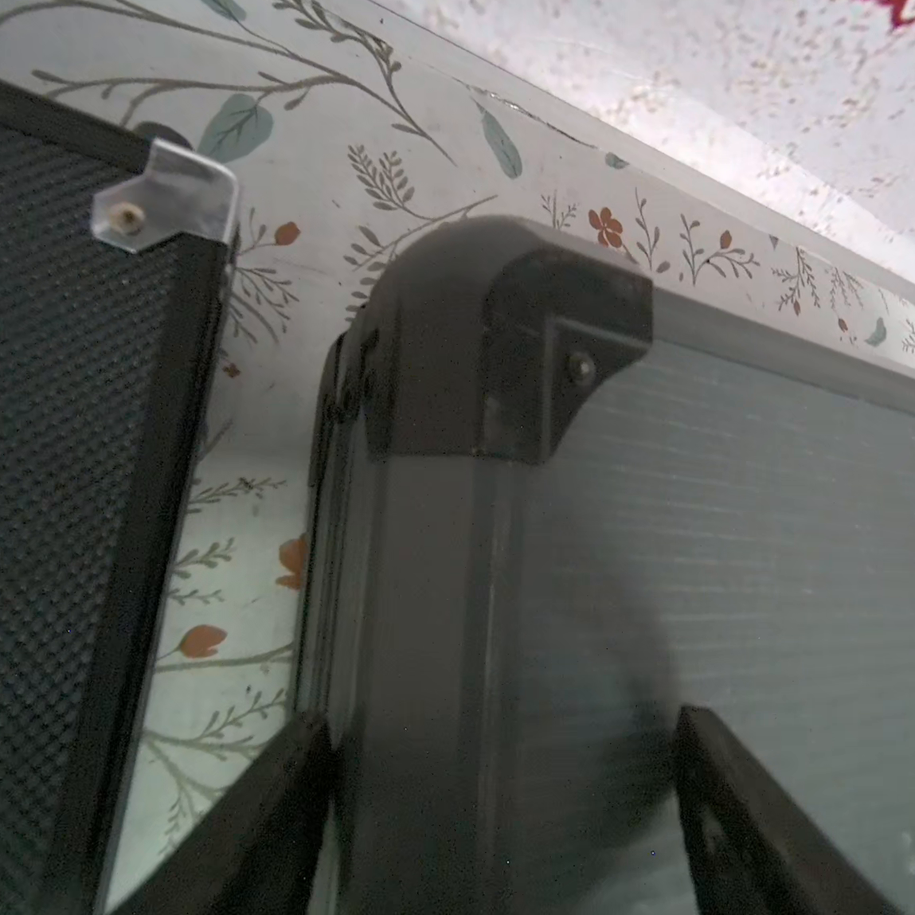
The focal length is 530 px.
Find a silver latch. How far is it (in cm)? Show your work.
Pixel: (177, 197)
Opposite edges: (159, 139), (167, 238)
Apparent span = √((167 − 159)² + (238 − 139)²) = 99 px
True span ≈ 1.9 cm
Distance = focal length × true span ÷ apparent span = 530 × 1.9 ÷ 99 = 10.2 cm
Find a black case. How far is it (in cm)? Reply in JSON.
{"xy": [2, 353], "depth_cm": 9.3}
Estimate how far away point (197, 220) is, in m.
0.109
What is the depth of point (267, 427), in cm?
15.6
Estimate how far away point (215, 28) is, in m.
0.164
